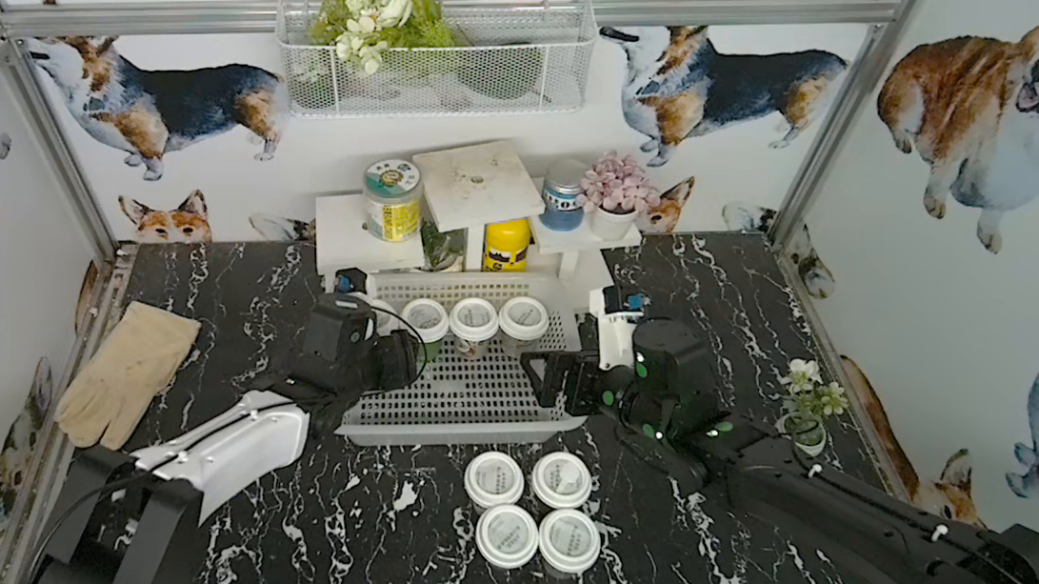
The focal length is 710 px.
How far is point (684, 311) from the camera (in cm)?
114.7
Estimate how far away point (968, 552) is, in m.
0.46
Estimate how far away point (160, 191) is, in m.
1.19
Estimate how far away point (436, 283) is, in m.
1.06
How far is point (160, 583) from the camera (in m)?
0.47
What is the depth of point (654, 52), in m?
1.02
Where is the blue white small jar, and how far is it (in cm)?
(563, 211), 100.0 cm
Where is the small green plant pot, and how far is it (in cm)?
(443, 249), 111.9 cm
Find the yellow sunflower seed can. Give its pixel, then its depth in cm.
(394, 185), 96.7 cm
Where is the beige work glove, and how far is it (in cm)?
(143, 356), 108.5 cm
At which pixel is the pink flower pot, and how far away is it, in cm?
(614, 191), 94.2 cm
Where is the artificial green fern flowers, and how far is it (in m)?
(390, 4), 0.782 m
